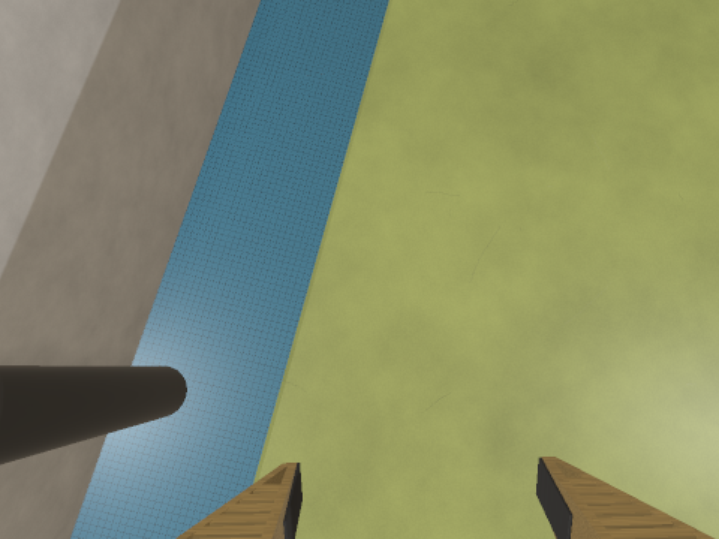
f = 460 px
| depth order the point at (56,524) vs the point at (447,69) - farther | point at (56,524) |
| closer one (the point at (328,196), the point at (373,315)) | point at (373,315) |
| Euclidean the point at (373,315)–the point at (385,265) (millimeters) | 25 |
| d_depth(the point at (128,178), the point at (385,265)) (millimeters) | 450 |
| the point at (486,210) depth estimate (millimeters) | 240 |
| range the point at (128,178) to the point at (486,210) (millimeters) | 604 |
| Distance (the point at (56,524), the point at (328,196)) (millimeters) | 703 |
